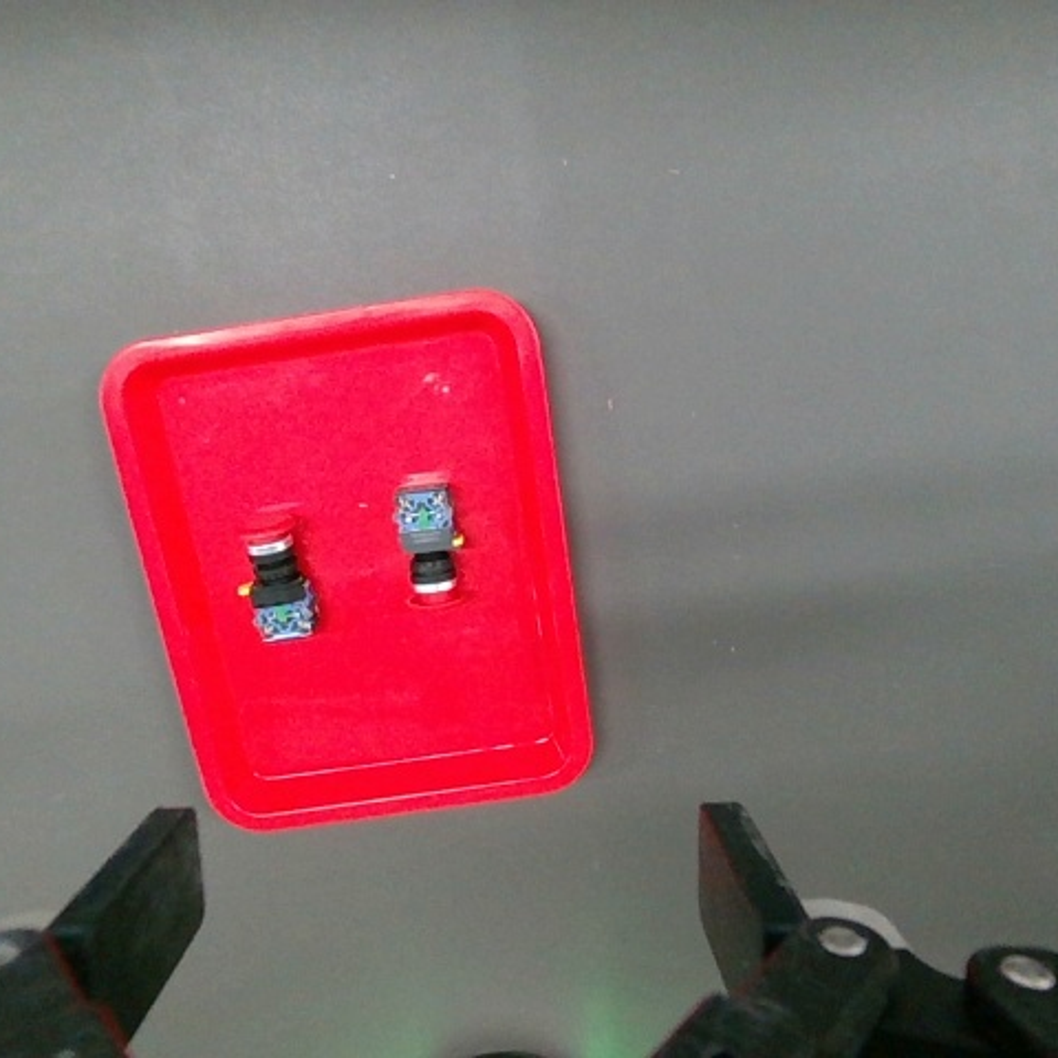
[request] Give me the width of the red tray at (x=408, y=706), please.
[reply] I'd put it at 26.3 centimetres.
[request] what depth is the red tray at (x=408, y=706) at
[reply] Maybe 59.0 centimetres.
